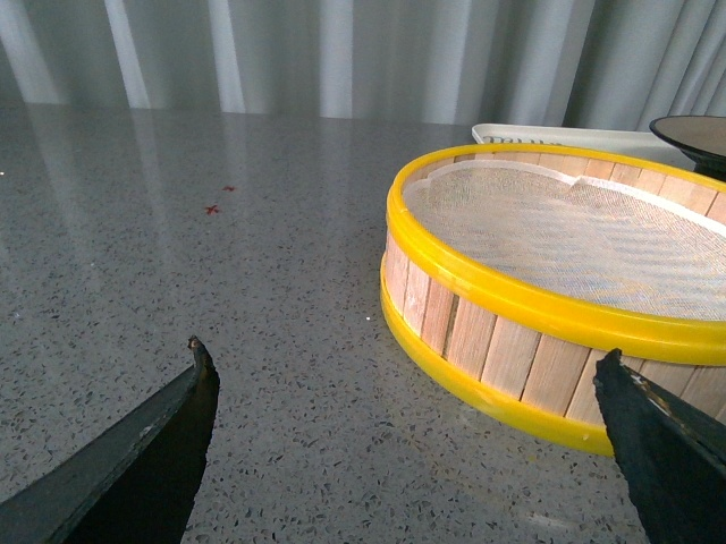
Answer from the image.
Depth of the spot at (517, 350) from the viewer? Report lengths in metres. 0.18
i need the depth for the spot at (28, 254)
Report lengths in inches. 12
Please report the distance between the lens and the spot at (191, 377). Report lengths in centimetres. 9
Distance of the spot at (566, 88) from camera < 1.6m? yes
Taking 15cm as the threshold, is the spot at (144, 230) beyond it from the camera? yes
